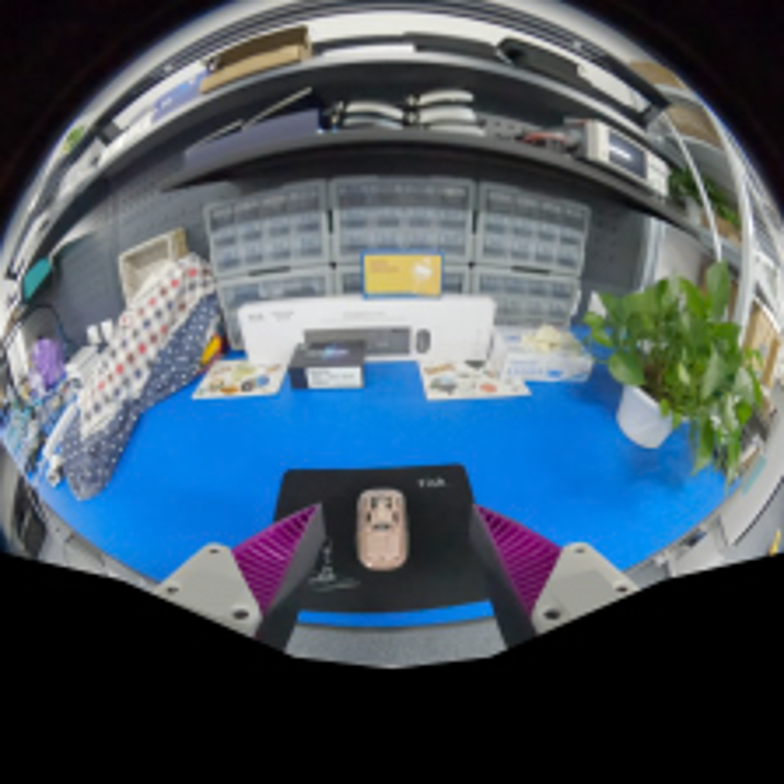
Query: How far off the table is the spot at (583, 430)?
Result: About 0.0 centimeters.
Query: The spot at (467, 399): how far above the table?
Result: About 0.0 centimeters.
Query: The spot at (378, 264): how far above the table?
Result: About 21.6 centimeters.
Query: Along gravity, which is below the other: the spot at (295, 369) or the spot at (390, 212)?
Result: The spot at (295, 369).
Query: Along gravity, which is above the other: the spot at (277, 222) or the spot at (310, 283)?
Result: The spot at (277, 222).
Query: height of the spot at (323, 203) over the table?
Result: About 34.2 centimeters.
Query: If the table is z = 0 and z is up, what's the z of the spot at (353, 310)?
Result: About 12.3 centimeters.
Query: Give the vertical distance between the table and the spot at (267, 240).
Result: About 27.7 centimeters.
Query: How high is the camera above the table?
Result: About 34.4 centimeters.
